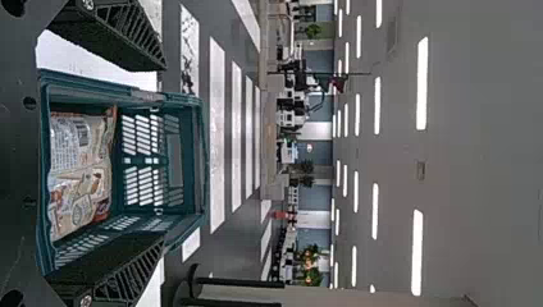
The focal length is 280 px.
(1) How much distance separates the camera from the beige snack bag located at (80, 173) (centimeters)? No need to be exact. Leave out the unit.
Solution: 33
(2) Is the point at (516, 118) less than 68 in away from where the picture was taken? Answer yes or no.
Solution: no
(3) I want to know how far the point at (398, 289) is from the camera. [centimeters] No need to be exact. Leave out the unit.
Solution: 466
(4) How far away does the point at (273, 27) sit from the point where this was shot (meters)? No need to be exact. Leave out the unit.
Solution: 7.61
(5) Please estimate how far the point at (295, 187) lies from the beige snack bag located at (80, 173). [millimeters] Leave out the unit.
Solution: 14081
